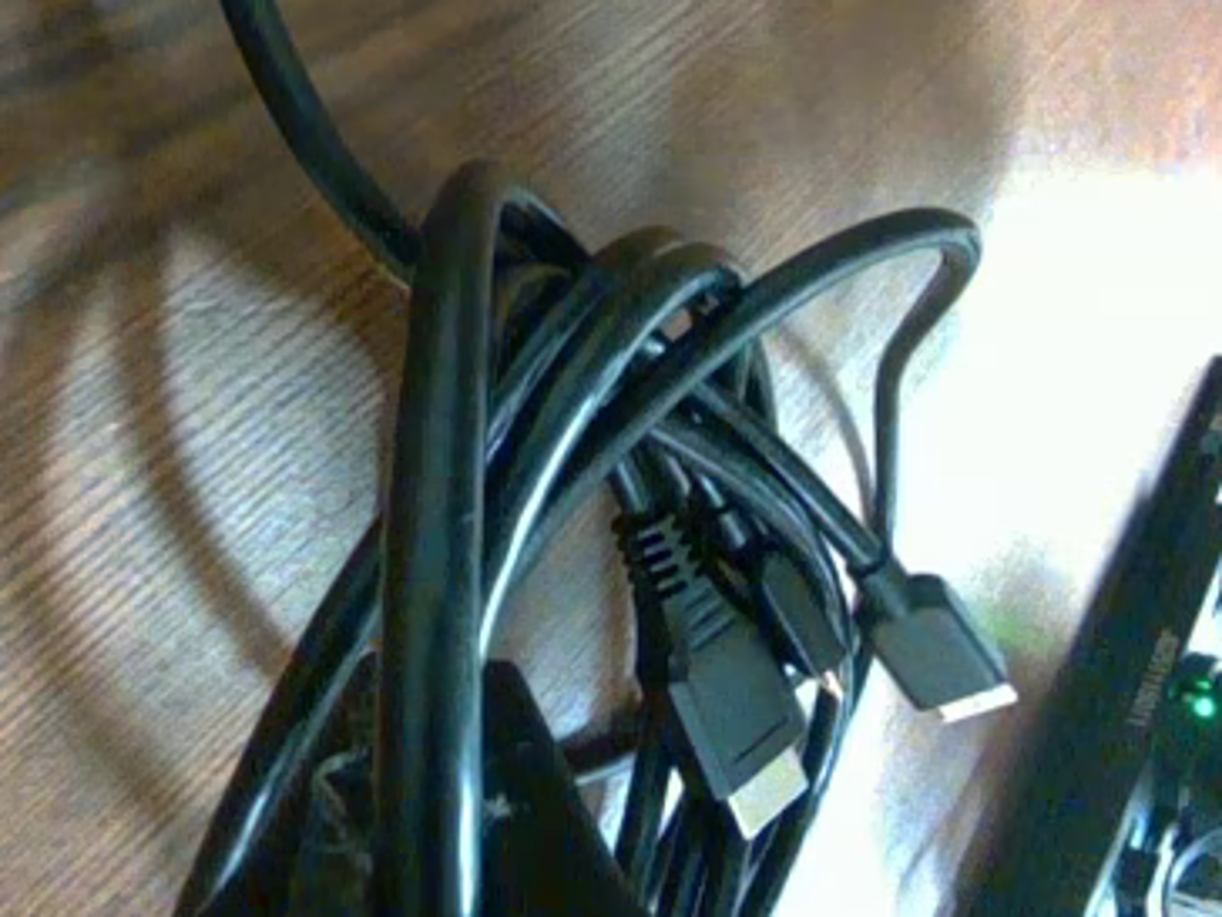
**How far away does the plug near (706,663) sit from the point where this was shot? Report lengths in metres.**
0.161 metres or so.

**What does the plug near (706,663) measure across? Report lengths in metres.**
Approximately 0.020 metres.

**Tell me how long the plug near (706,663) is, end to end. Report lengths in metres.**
Probably 0.048 metres.

